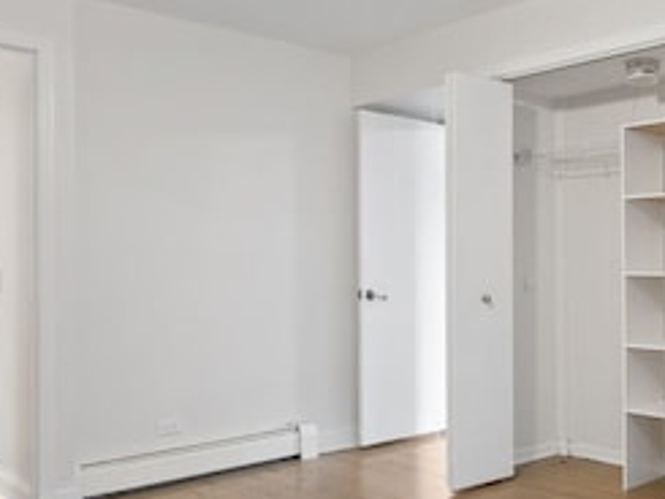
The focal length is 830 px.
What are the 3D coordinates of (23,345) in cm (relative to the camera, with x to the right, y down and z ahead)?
(-143, 49, 452)

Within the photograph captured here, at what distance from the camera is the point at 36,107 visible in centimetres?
436

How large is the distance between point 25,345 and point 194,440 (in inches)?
40.1

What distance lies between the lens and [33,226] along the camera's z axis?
14.2 feet

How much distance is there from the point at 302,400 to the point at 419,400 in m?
0.81

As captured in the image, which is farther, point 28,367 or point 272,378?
point 272,378

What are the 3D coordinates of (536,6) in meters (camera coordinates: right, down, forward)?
(1.05, -1.25, 4.19)

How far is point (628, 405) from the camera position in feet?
13.6

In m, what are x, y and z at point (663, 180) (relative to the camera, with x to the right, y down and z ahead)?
(1.80, -0.39, 4.28)

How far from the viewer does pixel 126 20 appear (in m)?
4.87

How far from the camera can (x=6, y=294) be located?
15.8ft

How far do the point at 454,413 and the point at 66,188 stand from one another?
2.15 meters

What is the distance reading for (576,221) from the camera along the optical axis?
4997 mm

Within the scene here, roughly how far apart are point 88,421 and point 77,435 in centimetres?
14

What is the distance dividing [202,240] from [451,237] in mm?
1502

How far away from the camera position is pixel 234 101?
519cm

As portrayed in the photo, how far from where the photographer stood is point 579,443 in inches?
192

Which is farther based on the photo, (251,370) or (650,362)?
(251,370)

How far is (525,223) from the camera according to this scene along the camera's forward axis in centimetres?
503

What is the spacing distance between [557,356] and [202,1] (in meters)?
2.83

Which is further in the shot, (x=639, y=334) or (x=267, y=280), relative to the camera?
(x=267, y=280)
